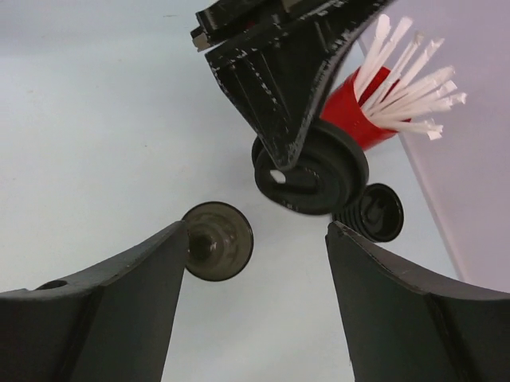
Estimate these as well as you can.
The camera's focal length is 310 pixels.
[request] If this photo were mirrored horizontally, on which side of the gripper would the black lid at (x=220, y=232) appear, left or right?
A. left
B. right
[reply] B
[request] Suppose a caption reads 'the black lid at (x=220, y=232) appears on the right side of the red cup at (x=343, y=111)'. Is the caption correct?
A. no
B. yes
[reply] A
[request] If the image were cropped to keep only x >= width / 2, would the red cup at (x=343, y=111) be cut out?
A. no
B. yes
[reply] A
